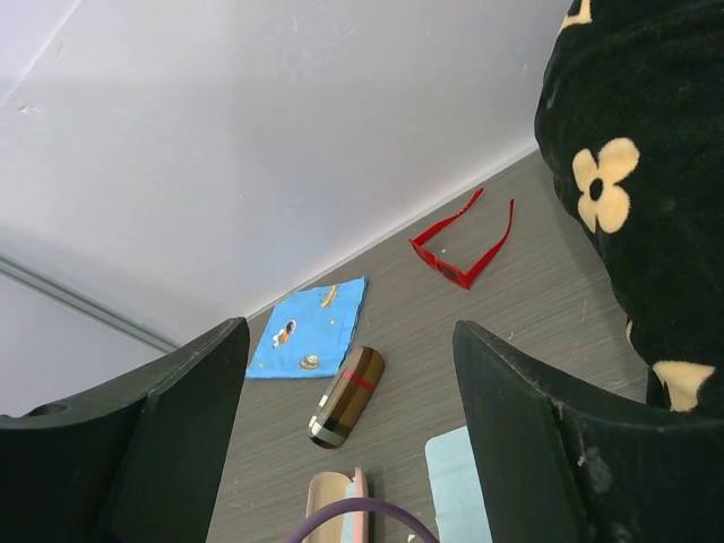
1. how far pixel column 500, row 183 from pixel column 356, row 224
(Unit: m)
About 0.278 m
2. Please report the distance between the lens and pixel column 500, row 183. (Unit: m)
About 0.734 m
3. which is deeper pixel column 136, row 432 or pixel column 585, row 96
Pixel column 585, row 96
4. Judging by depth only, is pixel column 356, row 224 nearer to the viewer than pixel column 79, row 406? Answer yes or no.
No
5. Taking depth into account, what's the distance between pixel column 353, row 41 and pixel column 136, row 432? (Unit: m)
About 0.659 m
